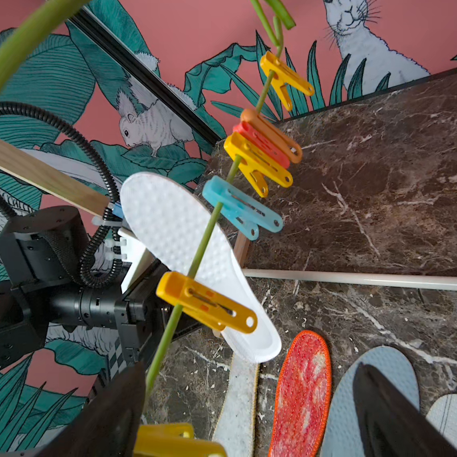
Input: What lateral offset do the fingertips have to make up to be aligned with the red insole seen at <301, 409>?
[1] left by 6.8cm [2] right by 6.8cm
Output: 2
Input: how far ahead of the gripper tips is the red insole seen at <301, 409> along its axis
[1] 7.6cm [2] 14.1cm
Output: 2
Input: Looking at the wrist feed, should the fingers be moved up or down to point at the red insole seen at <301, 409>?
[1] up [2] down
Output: 2
